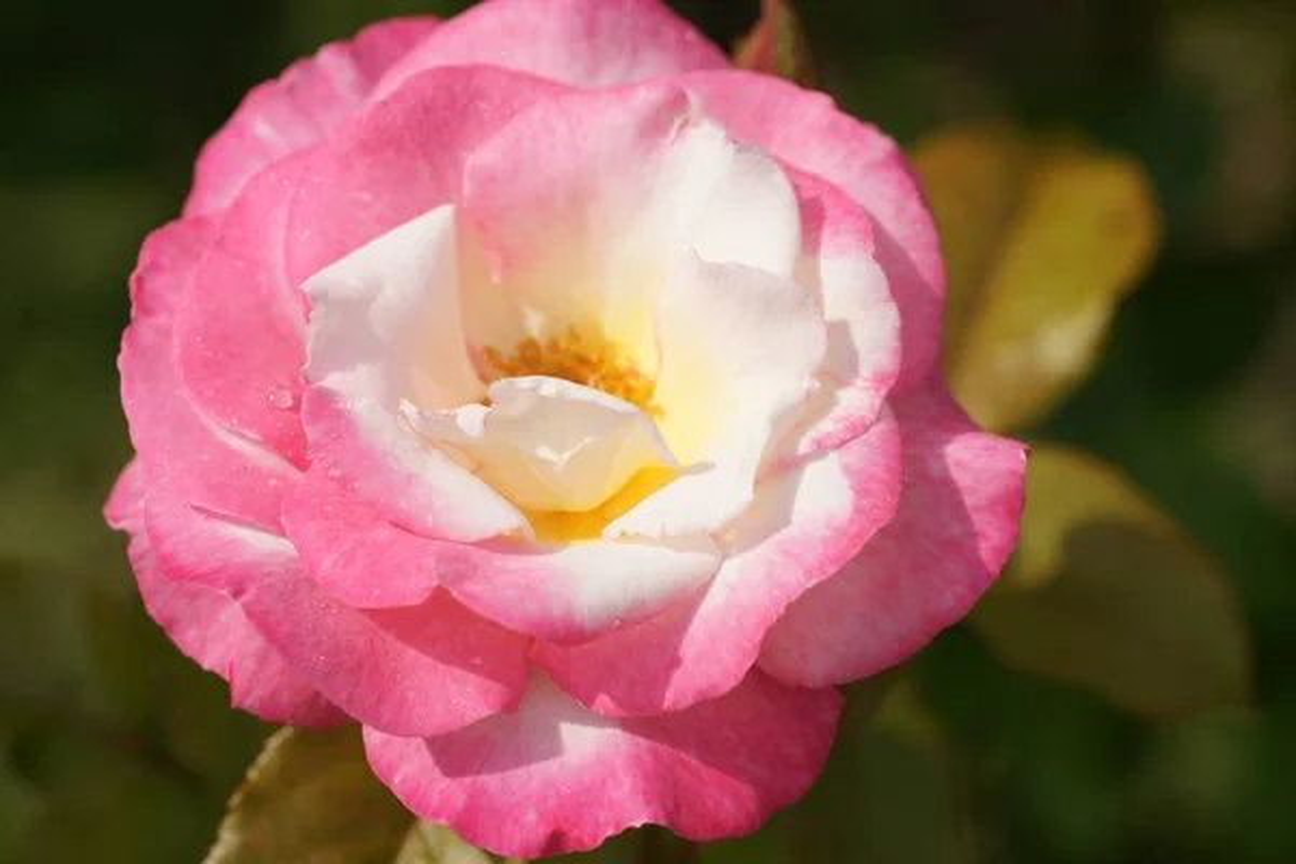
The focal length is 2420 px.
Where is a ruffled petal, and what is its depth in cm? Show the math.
Pixel: (744, 586)
Endpoints: (592, 707), (899, 452)
Size in pixels = √((899 - 592)² + (707 - 452)²) = 399 px
Physical size ≈ 3.7 cm
Depth = focal length · physical size / size in pixels = 2420 · 3.7 / 399 = 22.4 cm
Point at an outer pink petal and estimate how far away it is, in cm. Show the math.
Pixel: (612, 767)
Endpoints: (383, 780), (828, 746)
Size in pixels = √((828 - 383)² + (780 - 746)²) = 446 px
Physical size ≈ 4.2 cm
Depth = focal length · physical size / size in pixels = 2420 · 4.2 / 446 = 22.8 cm
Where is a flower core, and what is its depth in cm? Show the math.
Pixel: (577, 366)
Endpoints: (484, 348), (655, 385)
Size in pixels = √((655 - 484)² + (385 - 348)²) = 175 px
Physical size ≈ 2.0 cm
Depth = focal length · physical size / size in pixels = 2420 · 2.0 / 175 = 27.7 cm
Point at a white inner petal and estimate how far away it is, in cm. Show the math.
Pixel: (724, 387)
Endpoints: (681, 534), (759, 271)
Size in pixels = √((759 - 681)² + (534 - 271)²) = 274 px
Physical size ≈ 2.7 cm
Depth = focal length · physical size / size in pixels = 2420 · 2.7 / 274 = 23.8 cm
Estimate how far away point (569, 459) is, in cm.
23.9
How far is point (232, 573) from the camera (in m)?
0.226
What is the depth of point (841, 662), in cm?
22.9
